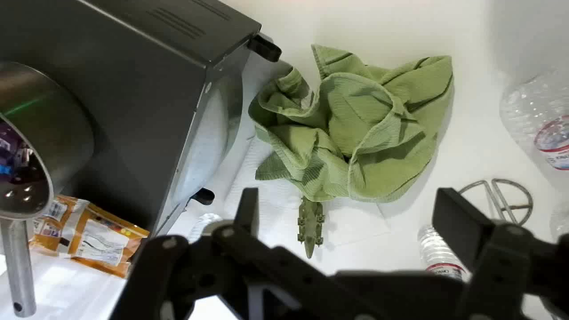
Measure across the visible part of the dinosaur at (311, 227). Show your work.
Real size ≈ 4.4 cm
Edges: (298, 227), (322, 228)
Apparent size = √((322 − 298)² + (228 − 227)²) = 24 px
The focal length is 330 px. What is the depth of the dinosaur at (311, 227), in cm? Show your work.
Depth = focal length × real size / apparent size = 330 × 4.4 / 24 = 60.5 cm
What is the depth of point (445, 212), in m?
0.149
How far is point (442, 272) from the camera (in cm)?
50.5
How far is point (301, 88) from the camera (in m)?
0.490
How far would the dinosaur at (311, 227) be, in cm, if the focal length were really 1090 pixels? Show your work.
Depth = focal length × real size / apparent size = 1090 × 4.4 / 24 = 199.8 cm
